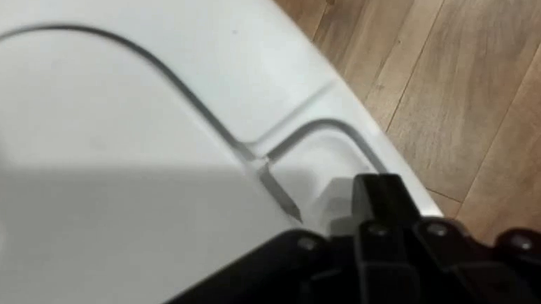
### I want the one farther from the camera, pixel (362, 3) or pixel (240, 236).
Pixel (362, 3).

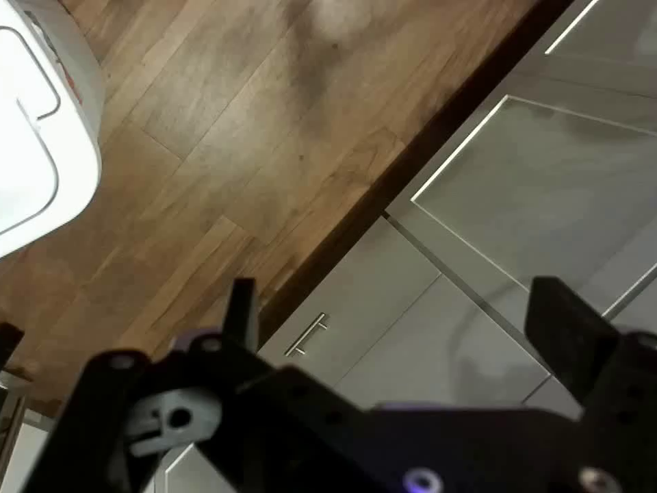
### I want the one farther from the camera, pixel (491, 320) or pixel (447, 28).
Pixel (447, 28).

